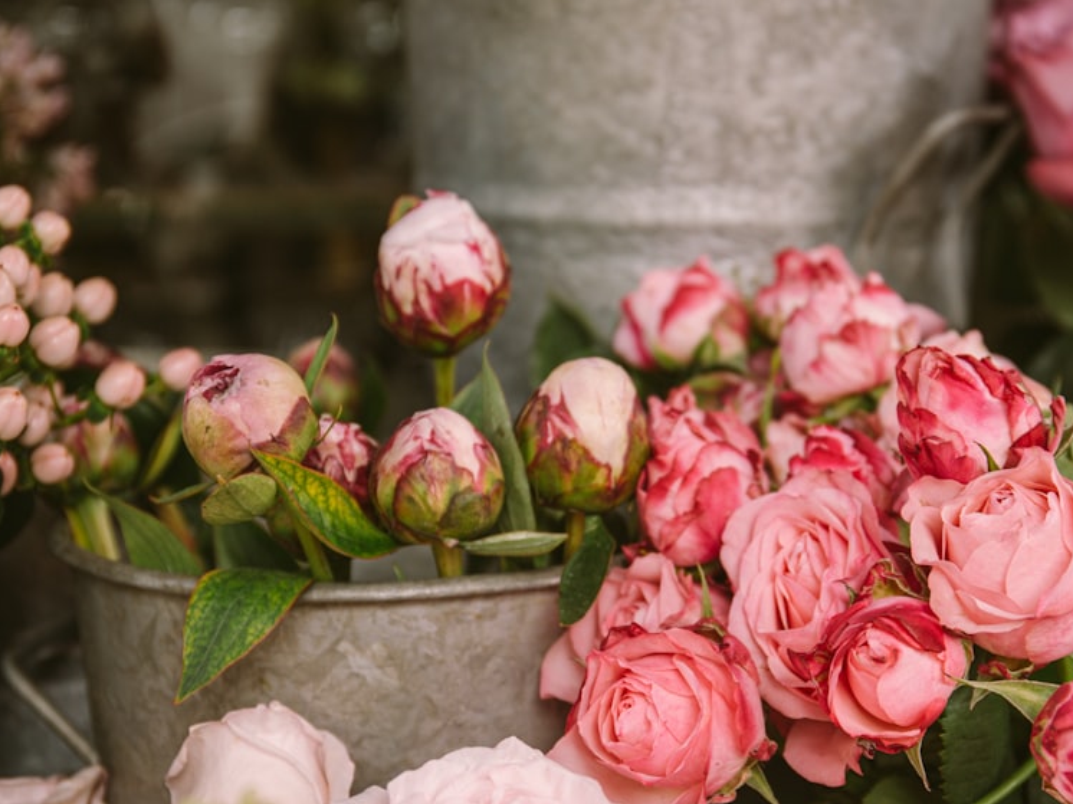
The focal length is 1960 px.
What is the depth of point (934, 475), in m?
0.564
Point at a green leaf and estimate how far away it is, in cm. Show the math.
Pixel: (327, 508)
Endpoints: (253, 450), (383, 555)
Size in the image = √((383 − 253)² + (555 − 450)²) = 167 px
Actual size ≈ 4.9 cm
Distance = focal length × actual size ÷ size in the image = 1960 × 4.9 ÷ 167 = 57.5 cm
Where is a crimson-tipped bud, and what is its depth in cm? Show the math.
Pixel: (440, 276)
Endpoints: (437, 355), (443, 192)
Size in the image = √((443 − 437)² + (355 − 192)²) = 163 px
Actual size ≈ 5.1 cm
Distance = focal length × actual size ÷ size in the image = 1960 × 5.1 ÷ 163 = 61.3 cm
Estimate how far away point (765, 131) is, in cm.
79.2
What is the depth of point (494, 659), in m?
0.608
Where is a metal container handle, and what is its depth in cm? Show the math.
Pixel: (33, 693)
Endpoints: (28, 629), (92, 765)
Size in the image = √((92 − 28)² + (765 − 629)²) = 150 px
Actual size ≈ 5.3 cm
Distance = focal length × actual size ÷ size in the image = 1960 × 5.3 ÷ 150 = 69.3 cm
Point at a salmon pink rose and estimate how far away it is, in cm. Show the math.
Pixel: (668, 722)
Endpoints: (570, 768), (754, 676)
Size in the image = √((754 − 570)² + (768 − 676)²) = 206 px
Actual size ≈ 5.8 cm
Distance = focal length × actual size ÷ size in the image = 1960 × 5.8 ÷ 206 = 55.2 cm
